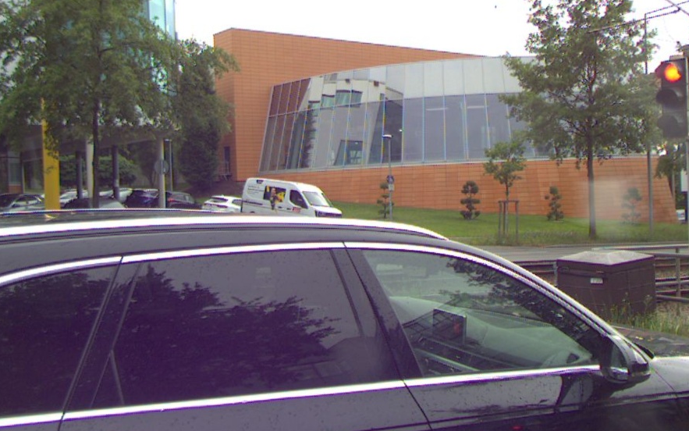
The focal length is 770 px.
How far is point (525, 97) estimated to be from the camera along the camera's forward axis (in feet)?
117

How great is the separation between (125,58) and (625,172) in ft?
139

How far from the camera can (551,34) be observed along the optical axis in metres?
39.8

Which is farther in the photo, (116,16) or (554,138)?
(554,138)

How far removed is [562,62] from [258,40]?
3361 cm

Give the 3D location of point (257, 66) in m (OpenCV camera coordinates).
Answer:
(-7.33, -12.01, 64.00)

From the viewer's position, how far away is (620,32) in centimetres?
3821

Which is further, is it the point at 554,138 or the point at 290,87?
the point at 290,87

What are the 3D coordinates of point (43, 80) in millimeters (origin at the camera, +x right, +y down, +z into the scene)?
(-8914, -3846, 22143)

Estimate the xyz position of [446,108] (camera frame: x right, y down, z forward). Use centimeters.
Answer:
(925, -939, 7096)

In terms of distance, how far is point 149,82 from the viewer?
23676 mm

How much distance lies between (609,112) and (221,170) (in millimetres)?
34236

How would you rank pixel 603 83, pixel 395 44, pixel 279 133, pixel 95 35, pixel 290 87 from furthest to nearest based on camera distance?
1. pixel 395 44
2. pixel 290 87
3. pixel 279 133
4. pixel 603 83
5. pixel 95 35

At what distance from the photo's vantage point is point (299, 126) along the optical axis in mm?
59906

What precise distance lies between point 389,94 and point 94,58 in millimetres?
34478

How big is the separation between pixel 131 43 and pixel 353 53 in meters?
49.2

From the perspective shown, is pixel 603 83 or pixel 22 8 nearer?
pixel 22 8

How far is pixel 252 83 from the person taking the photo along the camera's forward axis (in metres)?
63.7

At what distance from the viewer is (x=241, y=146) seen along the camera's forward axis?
63.0m

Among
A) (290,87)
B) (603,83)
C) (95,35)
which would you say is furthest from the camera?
(290,87)

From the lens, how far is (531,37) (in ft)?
125

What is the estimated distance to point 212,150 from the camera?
61806 mm

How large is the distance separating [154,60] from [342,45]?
47.1m
